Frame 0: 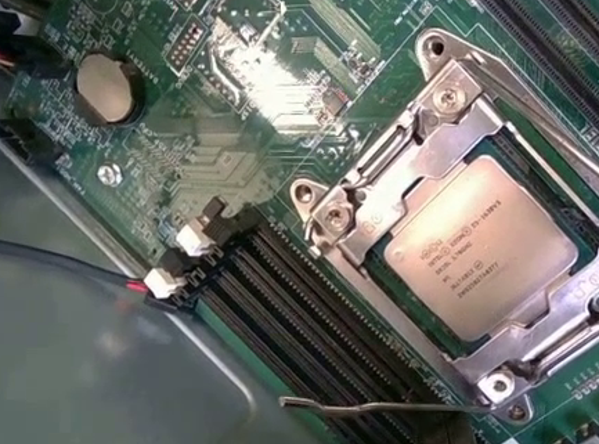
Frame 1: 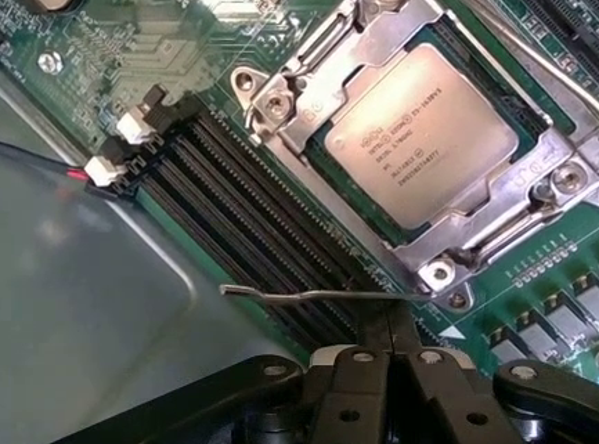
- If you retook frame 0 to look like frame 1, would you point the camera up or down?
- Down
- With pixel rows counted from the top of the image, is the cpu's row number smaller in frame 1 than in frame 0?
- Yes
